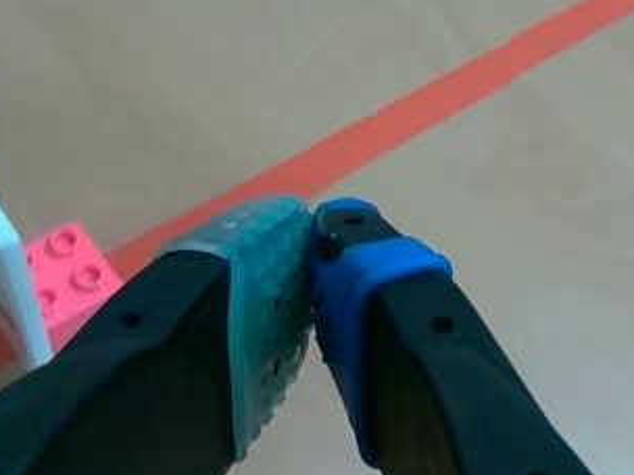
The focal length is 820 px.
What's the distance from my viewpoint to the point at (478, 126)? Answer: 37.0 cm
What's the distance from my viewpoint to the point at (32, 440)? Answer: 7.1 cm
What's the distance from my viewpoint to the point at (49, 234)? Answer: 28.9 cm
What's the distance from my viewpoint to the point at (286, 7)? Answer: 39.3 cm
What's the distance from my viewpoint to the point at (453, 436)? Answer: 7.1 cm
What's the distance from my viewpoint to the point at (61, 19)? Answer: 36.8 cm
